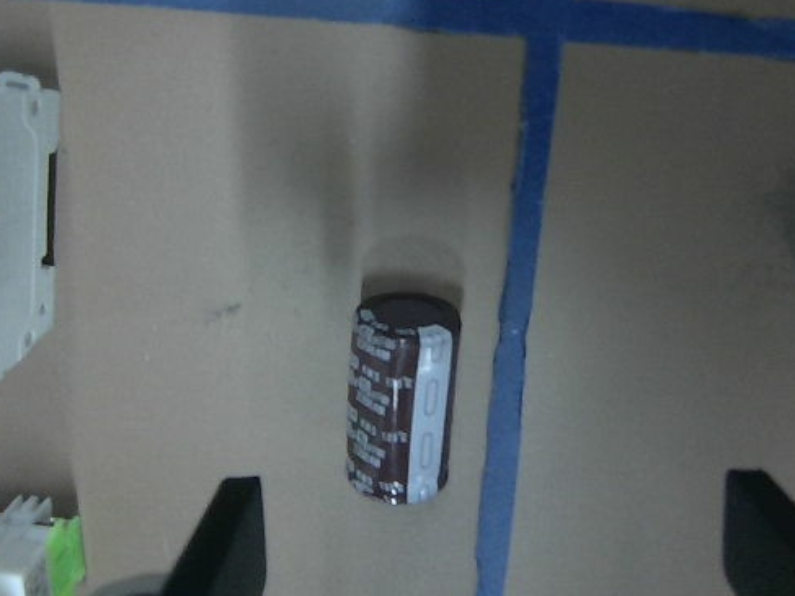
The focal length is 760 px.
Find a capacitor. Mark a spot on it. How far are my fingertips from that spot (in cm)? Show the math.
Where the fingertips would meet: at (487, 491), depth ≈ 16.0 cm
Capacitor: at (404, 332), depth ≈ 19.6 cm
Forward = object depth − fingertip depth = 19.6 − 16.0 = 3.6 cm
Right of the fingertips ≈ -1.9 cm
Down from the fingertips ≈ -2.8 cm
Straight-line distance = √(forward² + right² + down²) = √(3.6² + (-1.9)² + (-2.8)²) = 4.9 cm
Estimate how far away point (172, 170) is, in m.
0.214
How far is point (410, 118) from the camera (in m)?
0.205
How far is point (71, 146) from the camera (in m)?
0.213
